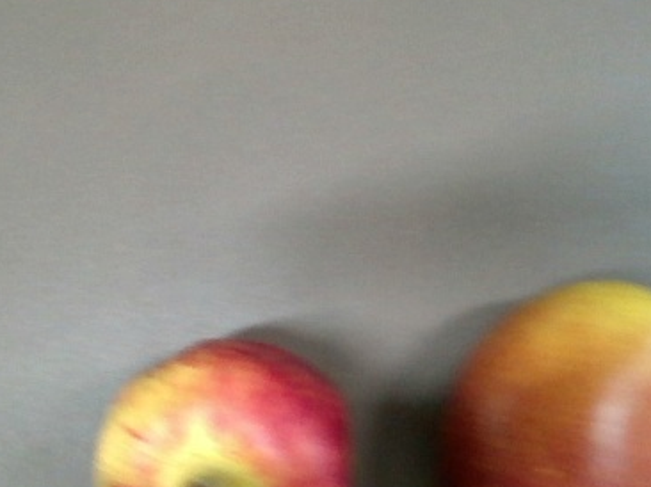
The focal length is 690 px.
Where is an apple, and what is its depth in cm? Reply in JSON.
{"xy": [225, 441], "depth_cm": 16.4}
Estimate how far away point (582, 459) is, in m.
0.163
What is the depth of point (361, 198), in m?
0.220
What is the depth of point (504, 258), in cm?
21.4
